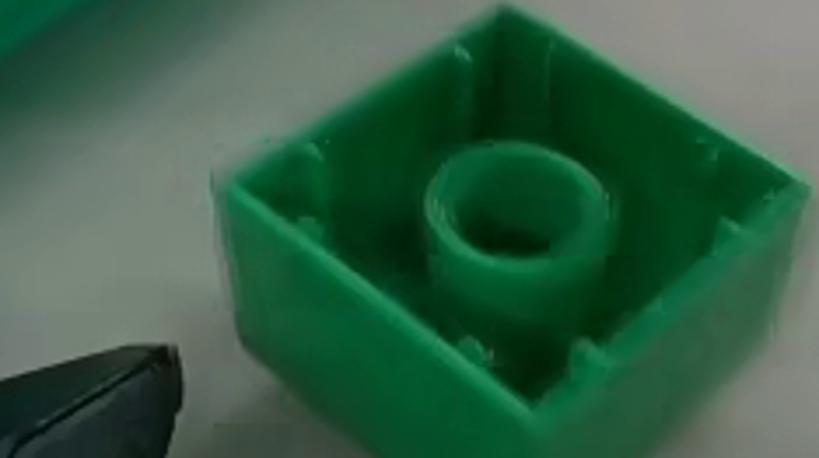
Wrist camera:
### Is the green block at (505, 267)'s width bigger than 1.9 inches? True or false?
false

